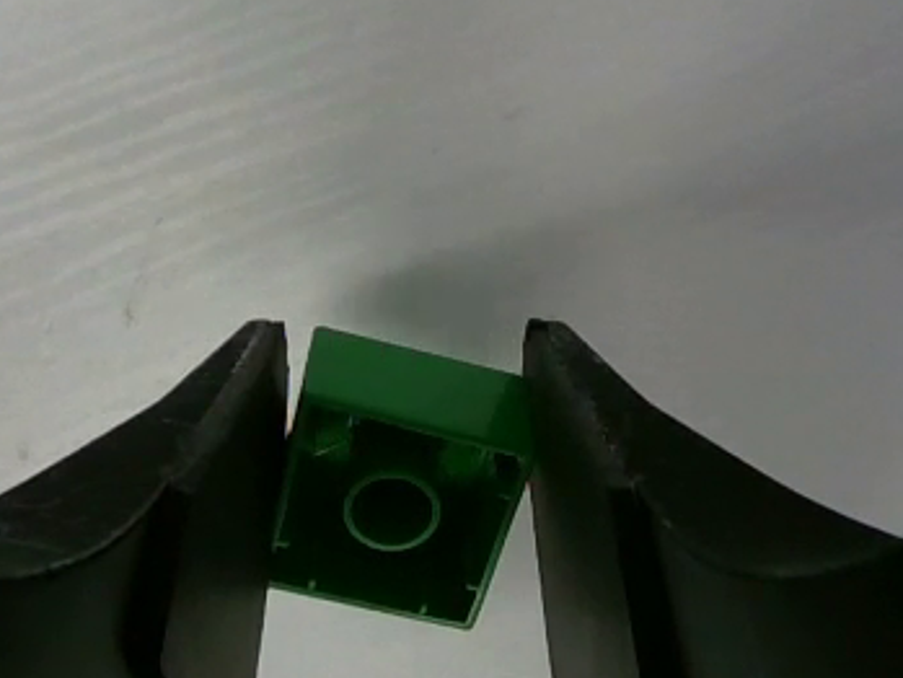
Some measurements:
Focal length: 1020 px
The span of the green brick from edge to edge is 0.030 metres.
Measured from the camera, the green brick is 0.131 metres away.
